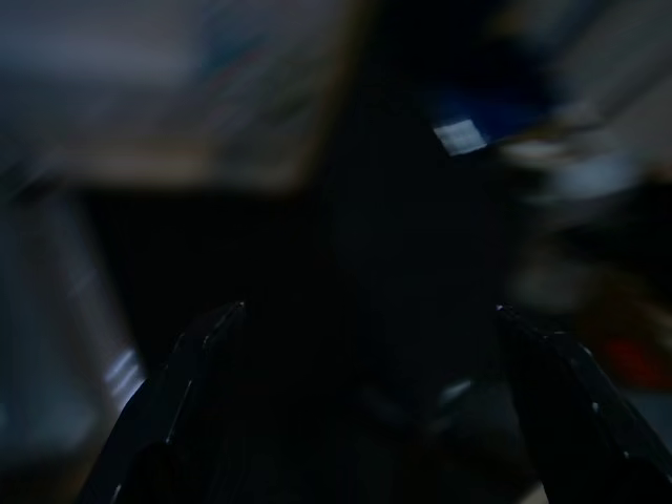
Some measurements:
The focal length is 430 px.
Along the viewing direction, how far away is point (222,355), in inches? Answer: Around 3.5in.
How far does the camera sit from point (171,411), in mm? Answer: Around 69mm.
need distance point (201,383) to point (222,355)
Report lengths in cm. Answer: Around 1.2cm.
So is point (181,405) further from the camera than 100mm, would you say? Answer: No.
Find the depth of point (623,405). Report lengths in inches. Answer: Around 2.8in.
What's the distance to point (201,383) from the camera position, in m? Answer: Around 0.077m.
